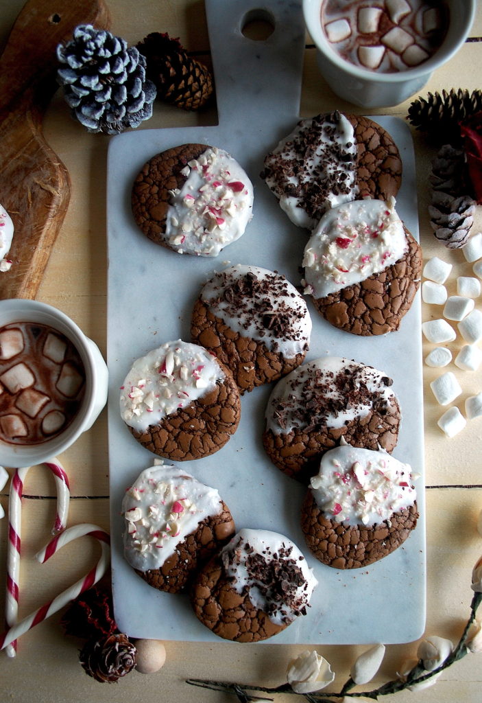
Query: what is distance of the chocolate crackle cookie at (332, 165) to the camera
I need it in centimetres. Tell me briefly.
Result: The depth of the chocolate crackle cookie at (332, 165) is 51.7 centimetres.
Query: Find the distance between the brown pine cone at (175, 71) and the camera. I need it in centimetres. Tell me briefly.
Result: From the lens, the brown pine cone at (175, 71) is about 51.5 centimetres away.
Query: What depth would a depth sensor at the camera report for the candy cane at (18, 531)? I need it in centimetres. Tell me briefly.
Result: The candy cane at (18, 531) lies at roughly 54.2 centimetres from the camera.
